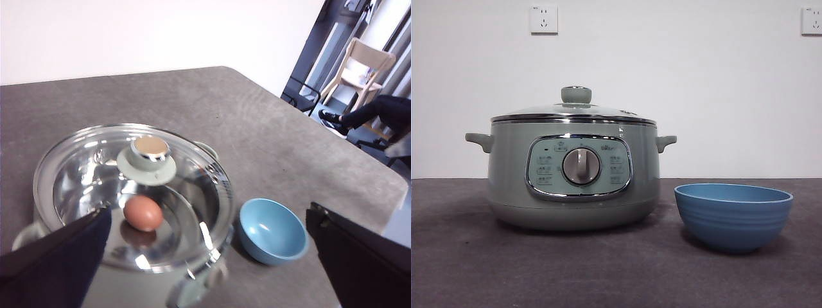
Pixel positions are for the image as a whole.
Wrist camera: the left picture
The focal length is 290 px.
Query: Not the length, the width: how wide is the egg at (x=143, y=212) (centimetres)? Digits only.
Result: 5.8
Query: Work out how far the egg at (x=143, y=212) is from the camera's viewpoint. [centimetres] Digits only.
Result: 40.3
